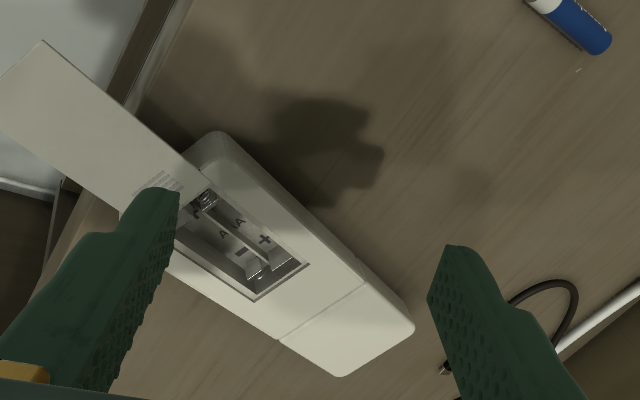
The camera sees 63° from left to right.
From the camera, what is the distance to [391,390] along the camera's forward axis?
1.141 ft

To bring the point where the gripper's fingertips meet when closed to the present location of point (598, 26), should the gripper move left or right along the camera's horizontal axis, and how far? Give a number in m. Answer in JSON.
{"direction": "right", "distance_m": 0.107}

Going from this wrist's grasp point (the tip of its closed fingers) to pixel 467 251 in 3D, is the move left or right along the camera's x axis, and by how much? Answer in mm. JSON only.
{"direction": "right", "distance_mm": 44}

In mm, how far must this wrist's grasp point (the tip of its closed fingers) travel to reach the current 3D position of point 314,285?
80

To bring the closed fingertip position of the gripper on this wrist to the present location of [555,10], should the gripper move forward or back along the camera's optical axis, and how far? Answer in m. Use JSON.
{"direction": "forward", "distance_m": 0.034}

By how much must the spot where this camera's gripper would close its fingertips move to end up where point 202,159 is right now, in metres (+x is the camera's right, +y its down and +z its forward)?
(-0.037, -0.028, 0.027)

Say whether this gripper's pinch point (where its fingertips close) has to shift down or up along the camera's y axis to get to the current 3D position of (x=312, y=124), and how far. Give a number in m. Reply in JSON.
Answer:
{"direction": "up", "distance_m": 0.043}

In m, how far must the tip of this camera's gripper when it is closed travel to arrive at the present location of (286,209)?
0.048

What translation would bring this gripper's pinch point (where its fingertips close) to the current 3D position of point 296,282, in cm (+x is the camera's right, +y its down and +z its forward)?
(-0.7, 2.1, 7.2)

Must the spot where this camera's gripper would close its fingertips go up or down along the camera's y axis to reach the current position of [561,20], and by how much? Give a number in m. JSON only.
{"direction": "up", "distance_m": 0.078}

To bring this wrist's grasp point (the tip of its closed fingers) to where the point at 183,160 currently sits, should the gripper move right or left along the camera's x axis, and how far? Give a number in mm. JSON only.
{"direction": "left", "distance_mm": 42}

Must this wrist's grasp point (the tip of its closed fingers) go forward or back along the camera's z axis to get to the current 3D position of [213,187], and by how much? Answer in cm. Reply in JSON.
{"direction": "forward", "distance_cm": 3.2}

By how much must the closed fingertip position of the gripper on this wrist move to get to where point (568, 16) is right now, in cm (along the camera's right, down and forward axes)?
(9.2, -7.9, 3.7)

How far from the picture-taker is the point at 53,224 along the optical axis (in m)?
0.544

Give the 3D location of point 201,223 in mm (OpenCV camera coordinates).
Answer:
(-47, 9, 207)

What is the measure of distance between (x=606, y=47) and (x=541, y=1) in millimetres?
40

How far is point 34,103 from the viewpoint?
148 millimetres

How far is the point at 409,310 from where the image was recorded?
29.6 cm
